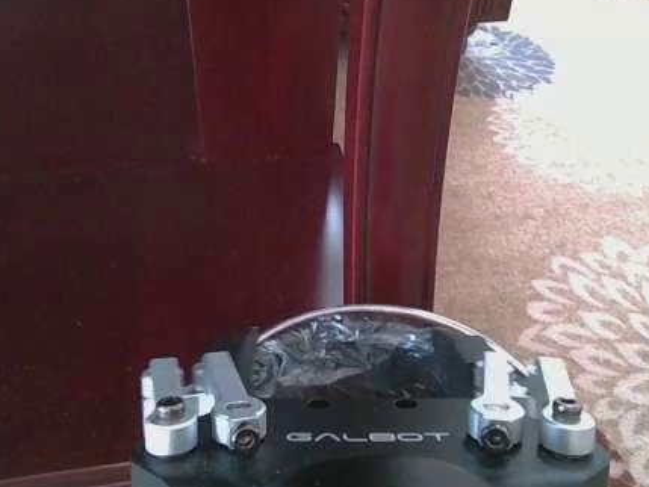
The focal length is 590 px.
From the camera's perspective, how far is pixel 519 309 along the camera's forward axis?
76.5cm

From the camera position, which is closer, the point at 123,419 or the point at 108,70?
the point at 123,419

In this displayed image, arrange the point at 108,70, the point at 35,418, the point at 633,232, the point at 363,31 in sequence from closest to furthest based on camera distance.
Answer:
the point at 363,31 → the point at 35,418 → the point at 108,70 → the point at 633,232

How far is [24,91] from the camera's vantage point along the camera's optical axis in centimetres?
71.0

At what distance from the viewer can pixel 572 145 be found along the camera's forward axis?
103.2cm

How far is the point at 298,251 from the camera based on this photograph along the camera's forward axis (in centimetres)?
72.5

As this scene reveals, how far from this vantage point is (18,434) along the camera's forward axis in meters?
0.540

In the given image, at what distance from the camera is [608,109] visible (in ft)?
3.694

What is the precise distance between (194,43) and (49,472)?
0.492 m

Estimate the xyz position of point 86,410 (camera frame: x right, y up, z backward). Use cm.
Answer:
(-22.3, -15.7, -56.2)

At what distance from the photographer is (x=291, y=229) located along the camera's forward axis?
0.752m

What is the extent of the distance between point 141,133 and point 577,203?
2.161ft

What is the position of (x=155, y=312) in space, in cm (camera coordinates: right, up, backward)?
(-18.5, -7.5, -65.0)

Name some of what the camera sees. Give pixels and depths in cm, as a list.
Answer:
- crinkled shiny liner (356, 342): 39.6 cm

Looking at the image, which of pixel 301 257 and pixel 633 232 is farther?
pixel 633 232

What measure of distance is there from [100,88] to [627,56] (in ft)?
3.687

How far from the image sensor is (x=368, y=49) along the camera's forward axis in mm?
371

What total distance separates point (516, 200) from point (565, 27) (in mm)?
686
